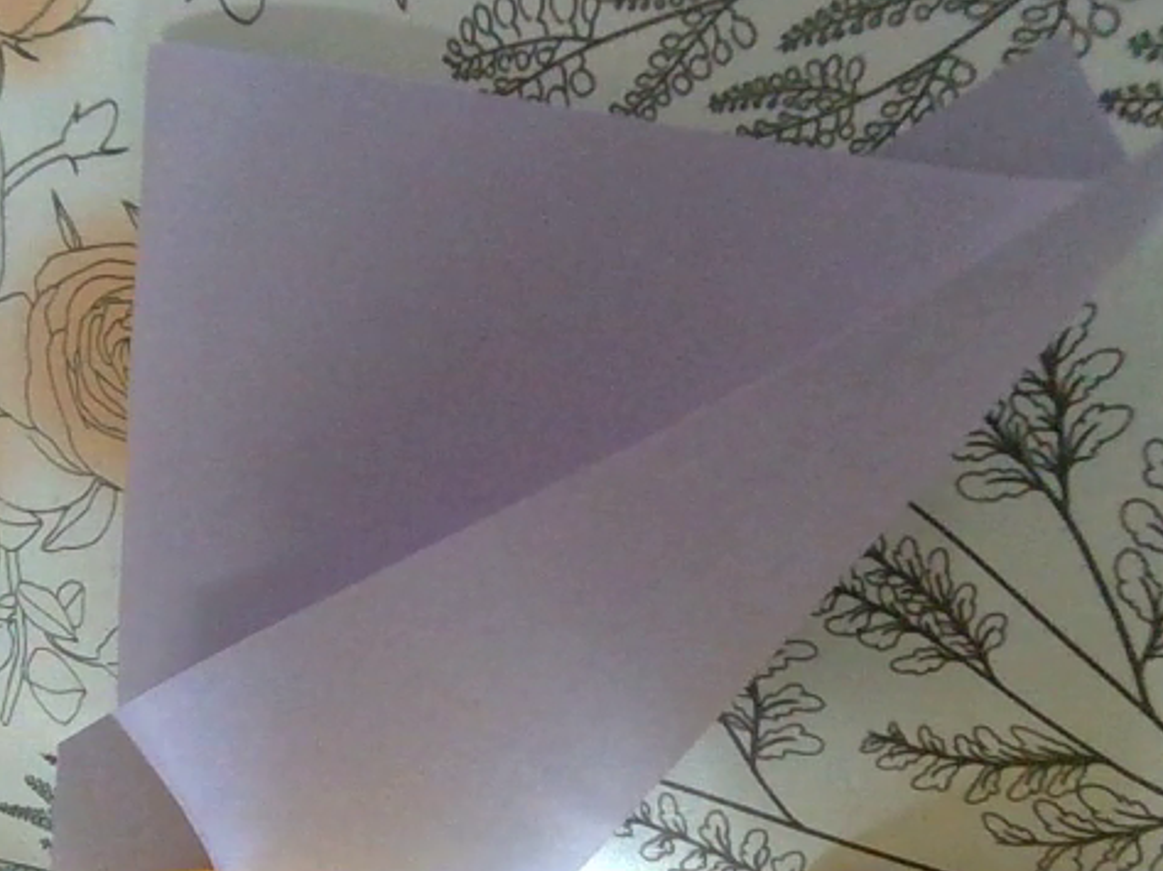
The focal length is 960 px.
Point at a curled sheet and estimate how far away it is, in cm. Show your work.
Position in the image: (526, 401)
Endpoints: (150, 81), (776, 642)
Size in pixels = √((776 − 150)² + (642 − 81)²) = 841 px
Actual size ≈ 7.6 cm
Depth = focal length × actual size ÷ size in pixels = 960 × 7.6 ÷ 841 = 8.7 cm
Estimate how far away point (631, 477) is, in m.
0.079
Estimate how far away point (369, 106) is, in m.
0.080
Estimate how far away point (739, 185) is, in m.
0.072
